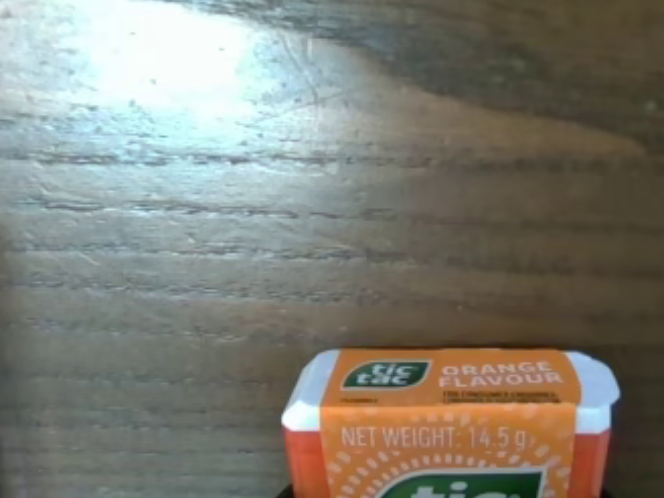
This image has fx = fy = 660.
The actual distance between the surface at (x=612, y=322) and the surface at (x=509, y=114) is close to 32 millimetres.
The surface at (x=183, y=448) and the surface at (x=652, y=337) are 67 millimetres apart.
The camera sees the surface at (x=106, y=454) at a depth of 96 millimetres.
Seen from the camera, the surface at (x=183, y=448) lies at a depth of 94 millimetres.
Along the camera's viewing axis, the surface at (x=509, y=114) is 77 millimetres out.
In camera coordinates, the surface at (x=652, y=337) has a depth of 84 millimetres.
